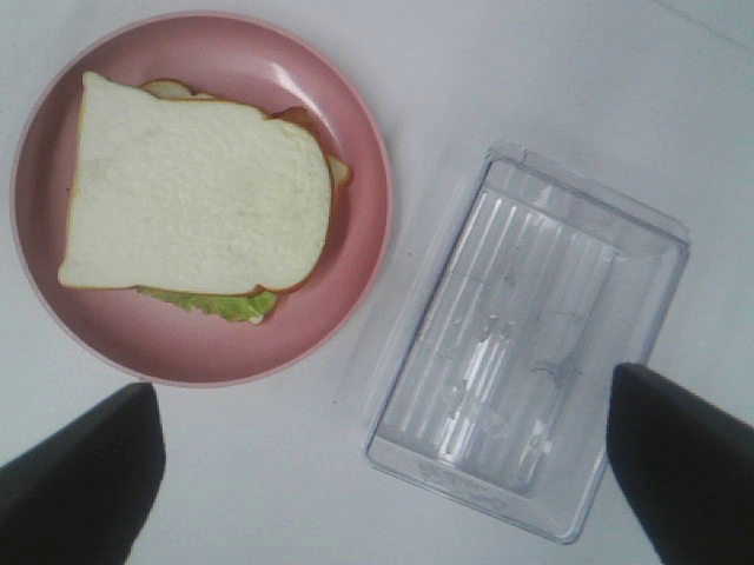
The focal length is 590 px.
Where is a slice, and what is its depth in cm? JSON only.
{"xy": [200, 197], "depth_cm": 31.4}
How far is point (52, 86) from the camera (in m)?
0.315
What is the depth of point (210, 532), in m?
0.358
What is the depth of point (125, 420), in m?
0.104
